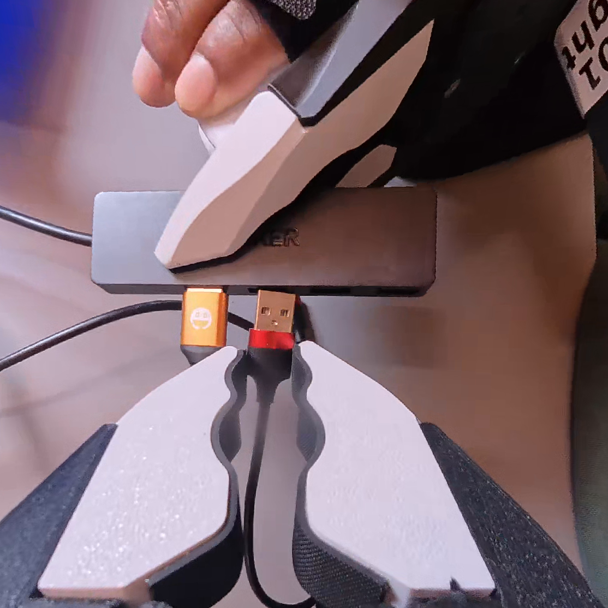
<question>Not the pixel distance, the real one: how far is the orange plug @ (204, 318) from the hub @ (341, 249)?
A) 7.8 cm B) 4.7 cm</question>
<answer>B)</answer>
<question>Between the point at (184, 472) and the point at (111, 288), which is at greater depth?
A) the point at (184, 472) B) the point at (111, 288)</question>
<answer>B)</answer>
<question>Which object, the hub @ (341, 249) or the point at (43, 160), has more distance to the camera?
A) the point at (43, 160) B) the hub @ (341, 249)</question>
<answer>A)</answer>
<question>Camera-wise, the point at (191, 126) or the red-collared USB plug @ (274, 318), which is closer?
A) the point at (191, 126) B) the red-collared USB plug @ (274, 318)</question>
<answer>B)</answer>
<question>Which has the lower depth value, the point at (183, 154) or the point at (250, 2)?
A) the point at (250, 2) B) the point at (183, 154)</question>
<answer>A)</answer>
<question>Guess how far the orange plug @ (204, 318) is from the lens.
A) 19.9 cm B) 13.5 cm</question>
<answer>B)</answer>
